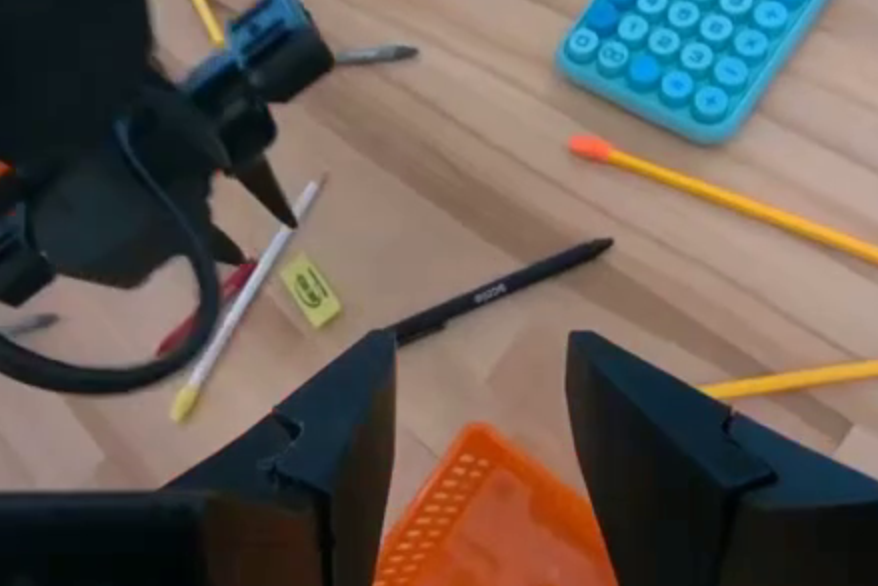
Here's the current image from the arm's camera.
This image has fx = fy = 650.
<question>If something struck the blue calculator on its right as seen in the photo, would the blue calculator move toward the edge or the middle of the frame?</question>
<answer>the middle</answer>
<question>Does the blue calculator come before or after the image centre in a right-to-left scan?</question>
<answer>before</answer>
